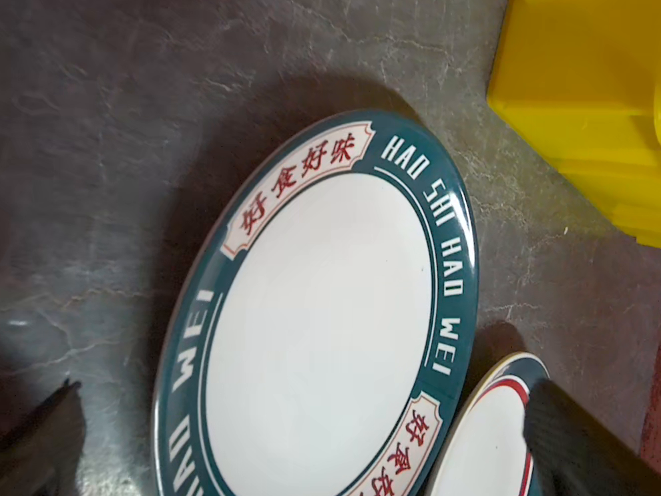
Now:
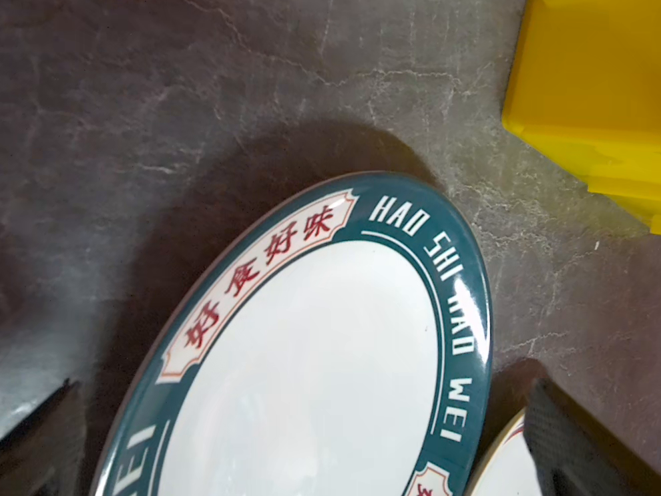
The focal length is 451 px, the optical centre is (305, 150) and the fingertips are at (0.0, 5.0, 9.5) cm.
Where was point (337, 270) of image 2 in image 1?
[353, 198]
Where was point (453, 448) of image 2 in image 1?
[443, 380]
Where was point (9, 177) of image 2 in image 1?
[115, 70]
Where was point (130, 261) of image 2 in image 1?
[195, 158]
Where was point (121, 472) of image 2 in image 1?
[189, 319]
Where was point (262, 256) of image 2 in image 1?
[300, 166]
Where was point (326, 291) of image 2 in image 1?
[344, 215]
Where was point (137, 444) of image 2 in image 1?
[201, 302]
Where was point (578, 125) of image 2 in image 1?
[550, 99]
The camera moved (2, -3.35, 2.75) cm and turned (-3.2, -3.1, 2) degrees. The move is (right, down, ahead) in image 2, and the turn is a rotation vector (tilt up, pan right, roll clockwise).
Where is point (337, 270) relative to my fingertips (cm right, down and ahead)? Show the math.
Match in image 1: (353, 198)
Lens distortion: small
With the camera's turn undone = (353, 198) rotated by (3.2, 3.1, -2) degrees = (379, 171)
Disparity in y = 171 - 270 = -99 px
Pixels from centre = 171 - 150 = 21 px
Depth = (focal length * move down - pixels from centre * move ahead) / disparity = (451 * (-3.35) - 21 * 2.75) / (-99) = (-1510.85 - 57.75) / (-99) = -1568.6 / (-99) = 15.8 cm
Right of the camera ~ 1.1 cm
Down from the camera ~ 4.0 cm
From the fingertips = (right, down, depth) - fingertips = (1.1, 4.0, 15.8) - (0.0, 5.0, 9.5) = (1.1, -1.0, 6.3) cm
Between the fingers? no
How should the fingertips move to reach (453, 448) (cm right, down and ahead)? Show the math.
Match in image 1: (443, 380)
Lens distortion: small
With the camera's turn undone = (443, 380) rotated by (3.2, 3.1, -2) degrees = (474, 348)
Disparity in y = 348 - 448 = -100 px
Pixels from centre = 348 - 150 = 198 px
Depth = (focal length * move down - pixels from centre * move ahead) / disparity = (451 * (-3.35) - 198 * 2.75) / (-100) = (-1510.85 - 544.5) / (-100) = -2055.35 / (-100) = 20.6 cm
Right of the camera ~ 6.7 cm
Down from the camera ~ 12.8 cm
From the fingertips = (right, down, depth) - fingertips = (6.7, 12.8, 20.6) - (0.0, 5.0, 9.5) = (6.7, 7.8, 11.1) cm
Between the fingers? no
